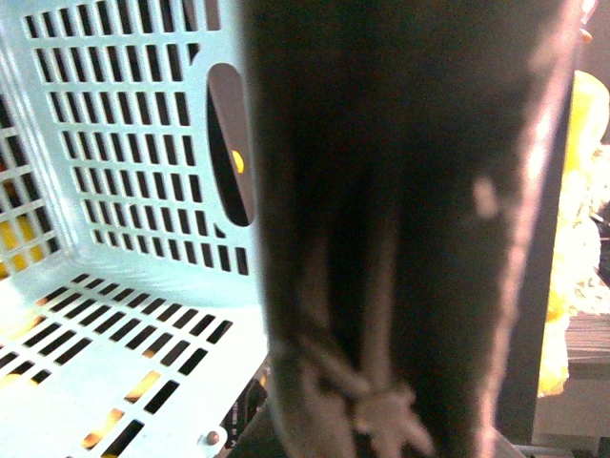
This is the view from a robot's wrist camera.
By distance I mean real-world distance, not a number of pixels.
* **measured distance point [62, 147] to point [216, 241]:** 146 millimeters
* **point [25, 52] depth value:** 267 millimeters
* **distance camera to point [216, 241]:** 286 millimeters
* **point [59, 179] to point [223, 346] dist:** 200 millimeters
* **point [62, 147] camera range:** 297 millimeters
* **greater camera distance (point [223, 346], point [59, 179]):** point [59, 179]
